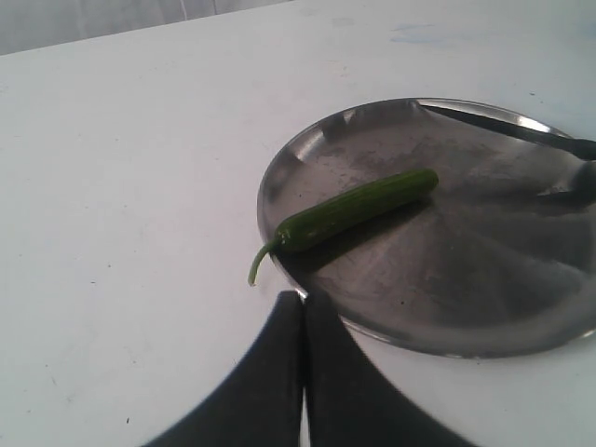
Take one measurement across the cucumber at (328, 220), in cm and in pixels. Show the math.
True size: about 14.2 cm
Edges: (255, 259), (428, 169)
Size in the image = sqrt((428 - 255)^2 + (259 - 169)^2) = 195 px
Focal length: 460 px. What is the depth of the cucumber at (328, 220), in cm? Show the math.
Distance from the camera = focal length * true size / size in the image = 460 * 14.2 / 195 = 33.5 cm
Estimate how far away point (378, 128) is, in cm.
40.0
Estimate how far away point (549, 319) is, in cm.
25.3
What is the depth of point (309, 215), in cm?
29.9
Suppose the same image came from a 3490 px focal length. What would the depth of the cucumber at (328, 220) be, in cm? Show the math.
Distance from the camera = focal length * true size / size in the image = 3490 * 14.2 / 195 = 254.1 cm
